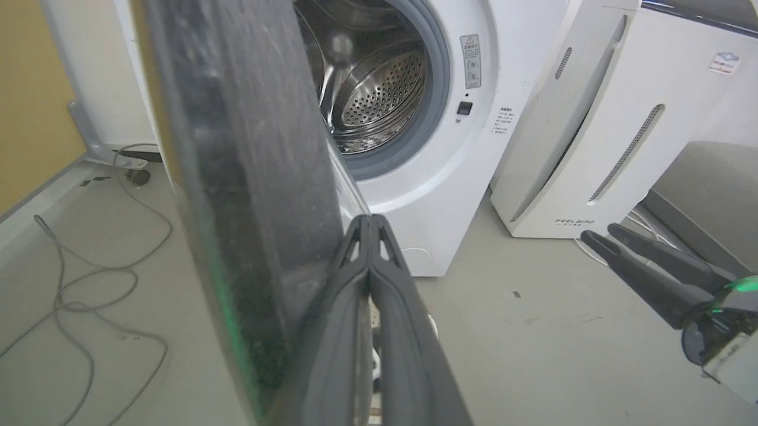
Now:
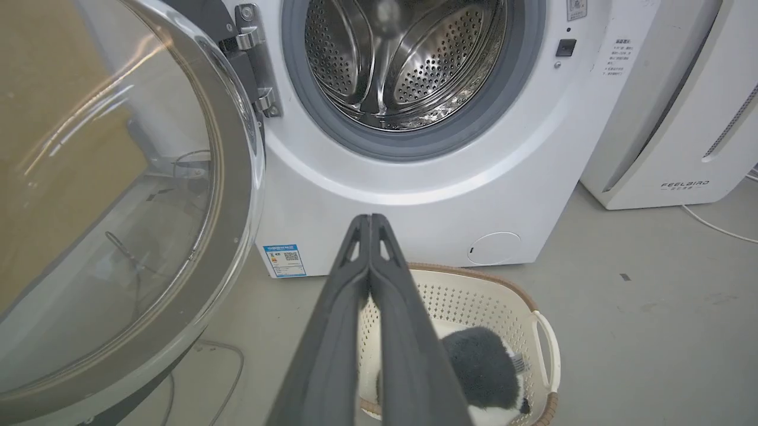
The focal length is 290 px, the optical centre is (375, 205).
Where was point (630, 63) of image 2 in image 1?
[513, 126]
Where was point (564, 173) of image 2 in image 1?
[465, 204]
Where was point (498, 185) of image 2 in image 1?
[412, 208]
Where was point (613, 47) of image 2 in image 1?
[498, 112]
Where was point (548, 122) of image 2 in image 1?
[452, 163]
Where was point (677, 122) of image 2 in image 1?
[566, 171]
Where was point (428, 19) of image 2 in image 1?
[375, 57]
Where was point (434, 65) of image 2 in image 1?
[379, 96]
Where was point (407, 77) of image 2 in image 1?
[355, 103]
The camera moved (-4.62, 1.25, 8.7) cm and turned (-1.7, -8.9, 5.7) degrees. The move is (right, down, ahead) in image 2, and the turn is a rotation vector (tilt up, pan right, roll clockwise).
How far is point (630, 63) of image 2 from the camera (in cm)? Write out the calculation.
In image 1: (513, 126)
Lens distortion: too large to triangulate
Depth ≈ 37.4 cm
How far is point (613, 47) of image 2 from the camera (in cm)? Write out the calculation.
In image 1: (498, 112)
Lens distortion: too large to triangulate
Depth ≈ 36.0 cm
